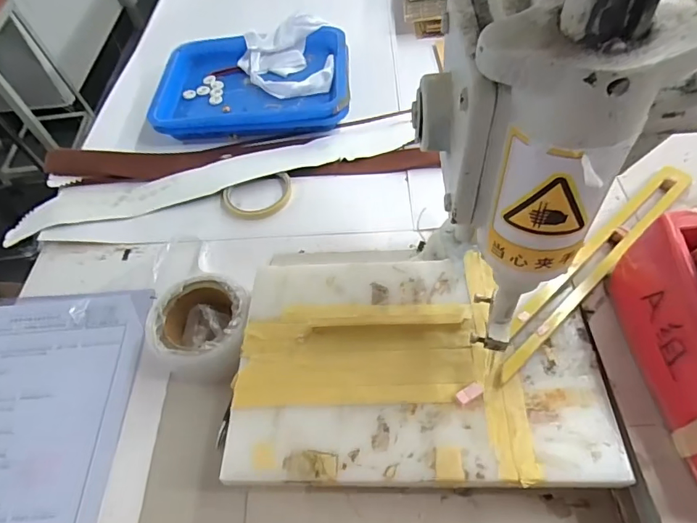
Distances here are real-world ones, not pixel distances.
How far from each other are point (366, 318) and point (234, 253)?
217mm

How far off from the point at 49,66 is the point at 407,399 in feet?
5.794

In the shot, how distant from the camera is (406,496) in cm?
39.6

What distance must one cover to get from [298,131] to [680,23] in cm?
52.2

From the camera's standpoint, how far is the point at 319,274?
18.14 inches

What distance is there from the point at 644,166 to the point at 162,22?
820 mm

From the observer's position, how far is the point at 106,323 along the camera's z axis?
51.5 cm

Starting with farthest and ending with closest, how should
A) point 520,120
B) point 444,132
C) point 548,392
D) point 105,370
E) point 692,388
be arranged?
1. point 105,370
2. point 548,392
3. point 692,388
4. point 444,132
5. point 520,120

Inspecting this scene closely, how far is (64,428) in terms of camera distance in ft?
1.463

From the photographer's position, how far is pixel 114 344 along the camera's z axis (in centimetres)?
49.7

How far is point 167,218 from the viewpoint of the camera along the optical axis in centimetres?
58.9

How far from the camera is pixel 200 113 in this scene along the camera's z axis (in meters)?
0.694

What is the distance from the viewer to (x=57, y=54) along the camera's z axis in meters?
1.575

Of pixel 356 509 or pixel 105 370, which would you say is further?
pixel 105 370

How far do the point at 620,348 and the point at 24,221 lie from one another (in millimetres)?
698

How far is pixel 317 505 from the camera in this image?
1.283 feet

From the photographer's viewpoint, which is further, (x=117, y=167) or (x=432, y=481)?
(x=117, y=167)

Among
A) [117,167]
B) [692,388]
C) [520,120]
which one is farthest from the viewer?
[117,167]

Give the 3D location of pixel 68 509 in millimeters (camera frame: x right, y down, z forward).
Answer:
(-239, 211, 401)

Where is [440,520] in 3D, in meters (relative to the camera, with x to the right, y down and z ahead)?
(0.074, 0.210, 0.382)

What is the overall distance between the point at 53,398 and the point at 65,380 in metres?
0.019

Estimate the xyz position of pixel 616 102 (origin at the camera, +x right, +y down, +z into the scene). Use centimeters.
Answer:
(10.1, -6.0, 17.8)

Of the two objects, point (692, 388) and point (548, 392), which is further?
point (548, 392)
